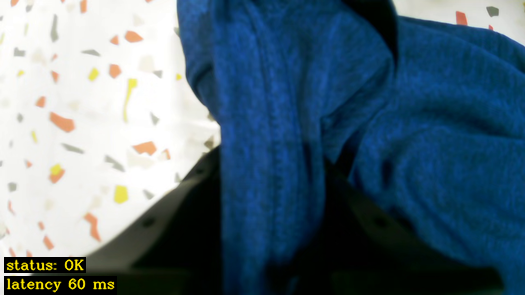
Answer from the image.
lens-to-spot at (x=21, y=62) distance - 5 in
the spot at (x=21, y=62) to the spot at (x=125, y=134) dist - 3 in
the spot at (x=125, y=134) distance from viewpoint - 5 in
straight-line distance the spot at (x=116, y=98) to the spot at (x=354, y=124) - 5 in
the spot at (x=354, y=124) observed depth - 5 in
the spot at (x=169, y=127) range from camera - 5 in
